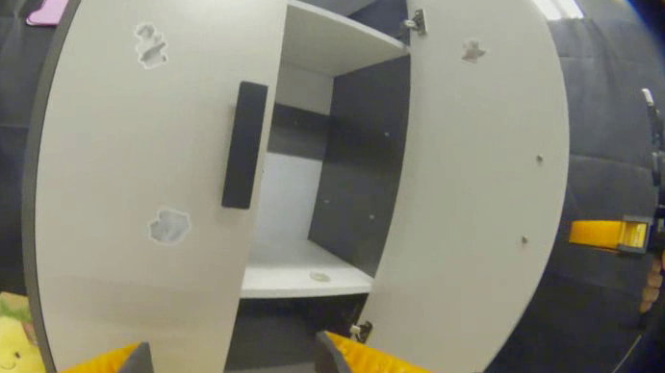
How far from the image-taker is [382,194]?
56.3cm

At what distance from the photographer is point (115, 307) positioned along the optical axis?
0.955 ft

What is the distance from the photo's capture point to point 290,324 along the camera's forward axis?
2.128ft

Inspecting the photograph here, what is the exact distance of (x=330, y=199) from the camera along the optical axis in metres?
0.686

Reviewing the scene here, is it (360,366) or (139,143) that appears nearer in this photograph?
(360,366)

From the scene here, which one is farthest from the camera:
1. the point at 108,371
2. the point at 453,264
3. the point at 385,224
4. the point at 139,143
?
the point at 385,224

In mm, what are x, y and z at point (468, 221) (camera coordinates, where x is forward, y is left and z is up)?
(400, -194, -52)

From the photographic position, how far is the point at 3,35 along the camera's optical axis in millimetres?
363

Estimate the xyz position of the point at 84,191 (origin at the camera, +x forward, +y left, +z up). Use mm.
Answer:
(253, 265, -6)

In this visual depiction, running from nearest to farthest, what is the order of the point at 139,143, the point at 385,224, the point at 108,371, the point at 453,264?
the point at 108,371 < the point at 139,143 < the point at 453,264 < the point at 385,224

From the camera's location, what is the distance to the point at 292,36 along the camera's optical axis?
0.471m

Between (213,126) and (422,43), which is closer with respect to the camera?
(213,126)

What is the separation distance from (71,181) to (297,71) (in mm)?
527

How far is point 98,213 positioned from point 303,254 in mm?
425

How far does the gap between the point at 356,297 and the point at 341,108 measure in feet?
1.474

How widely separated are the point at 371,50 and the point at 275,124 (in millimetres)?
268

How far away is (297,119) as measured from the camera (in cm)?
65.9

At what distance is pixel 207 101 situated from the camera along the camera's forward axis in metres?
0.318

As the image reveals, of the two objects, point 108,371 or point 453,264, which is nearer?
point 108,371

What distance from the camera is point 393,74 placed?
542 mm

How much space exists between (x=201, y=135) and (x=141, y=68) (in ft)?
0.372

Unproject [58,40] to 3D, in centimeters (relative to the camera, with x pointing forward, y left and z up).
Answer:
(20.0, 28.0, 19.5)

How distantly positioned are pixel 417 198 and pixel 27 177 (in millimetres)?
541
